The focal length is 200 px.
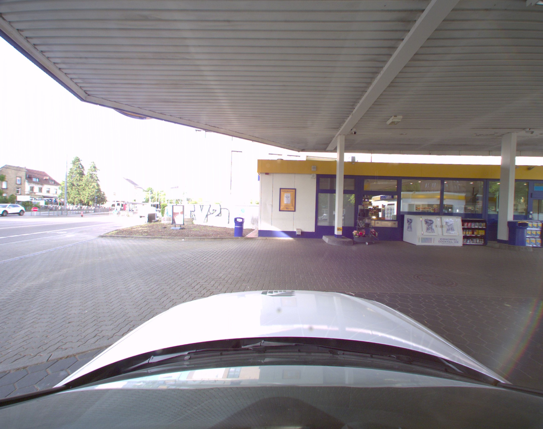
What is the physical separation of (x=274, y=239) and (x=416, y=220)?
5948 millimetres

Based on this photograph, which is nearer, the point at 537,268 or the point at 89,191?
the point at 537,268

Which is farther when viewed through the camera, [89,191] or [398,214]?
[89,191]

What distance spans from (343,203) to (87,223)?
24.2 metres

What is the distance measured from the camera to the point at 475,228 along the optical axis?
9047 millimetres

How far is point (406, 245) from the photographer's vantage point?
814 cm

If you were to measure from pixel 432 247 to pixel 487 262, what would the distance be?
68.6 inches

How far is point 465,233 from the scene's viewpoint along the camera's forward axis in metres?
8.62

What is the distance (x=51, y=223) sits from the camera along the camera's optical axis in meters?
18.7

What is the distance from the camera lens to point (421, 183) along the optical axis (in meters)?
10.8

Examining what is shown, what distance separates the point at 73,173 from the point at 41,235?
70.9 meters

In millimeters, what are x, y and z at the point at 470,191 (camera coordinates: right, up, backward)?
(13094, 1450, -13656)

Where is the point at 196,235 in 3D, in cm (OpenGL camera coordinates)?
(-399, -109, -1026)

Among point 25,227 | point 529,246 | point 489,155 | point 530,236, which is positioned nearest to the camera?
point 529,246

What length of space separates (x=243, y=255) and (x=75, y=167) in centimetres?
8414

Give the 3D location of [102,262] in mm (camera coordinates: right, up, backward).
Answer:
(-5066, -1436, -5958)

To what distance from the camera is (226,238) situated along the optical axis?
9.47 m

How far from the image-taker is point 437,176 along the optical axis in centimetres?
902

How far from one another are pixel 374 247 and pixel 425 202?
9.23 metres

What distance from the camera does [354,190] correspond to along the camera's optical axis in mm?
9261

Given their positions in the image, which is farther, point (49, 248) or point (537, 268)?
point (49, 248)

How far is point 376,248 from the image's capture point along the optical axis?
743 cm

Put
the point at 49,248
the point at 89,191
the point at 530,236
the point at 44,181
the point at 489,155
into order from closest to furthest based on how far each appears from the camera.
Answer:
the point at 49,248 → the point at 530,236 → the point at 489,155 → the point at 89,191 → the point at 44,181
